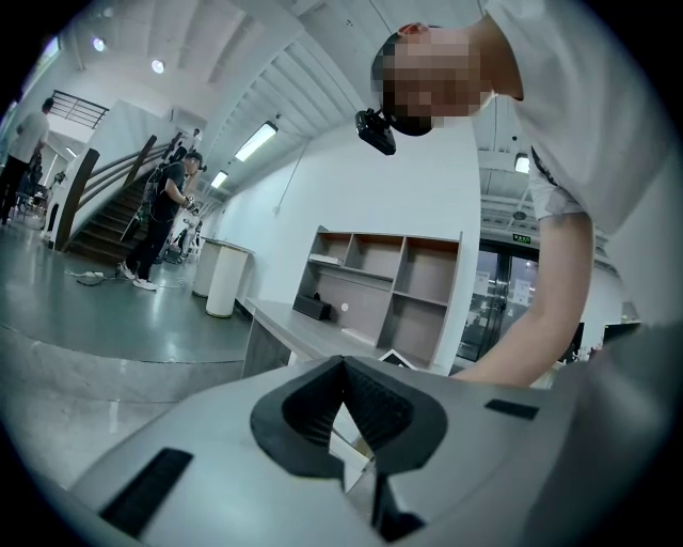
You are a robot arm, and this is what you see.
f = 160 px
From the lens, the spot at (302, 337) is about 0.58 metres away.
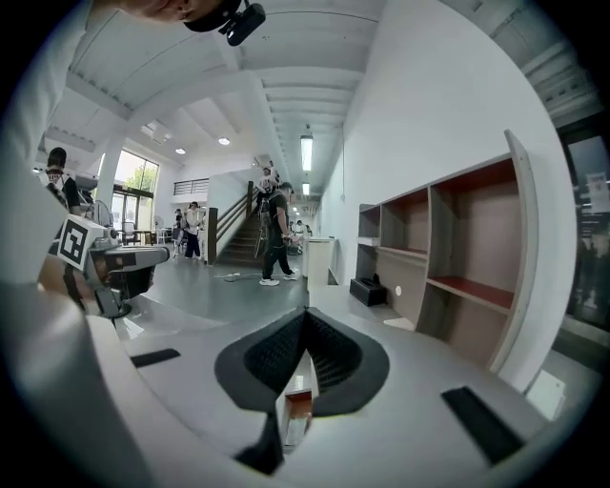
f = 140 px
From the lens, the spot at (343, 155) is about 1.93 metres away.
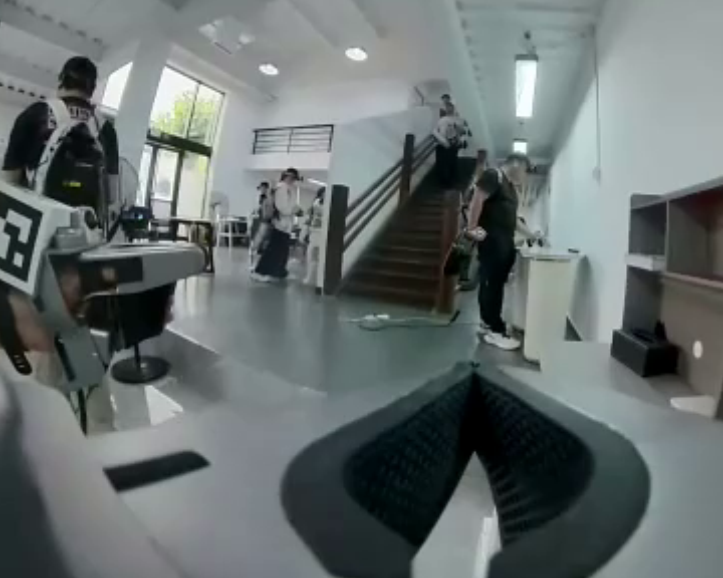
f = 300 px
From the lens, the spot at (581, 163) is about 2.01 metres away.
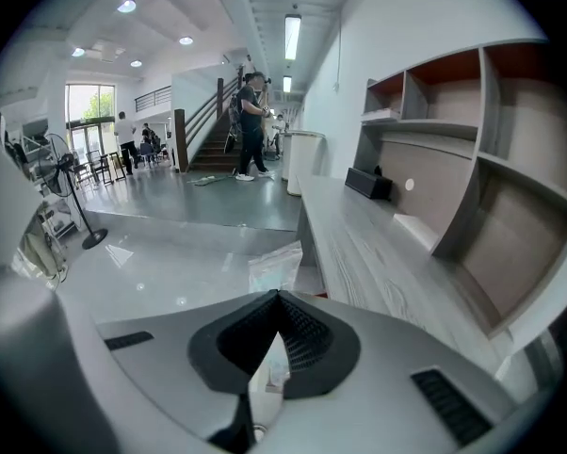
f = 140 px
From the lens, the spot at (195, 148) is about 2.76 metres away.
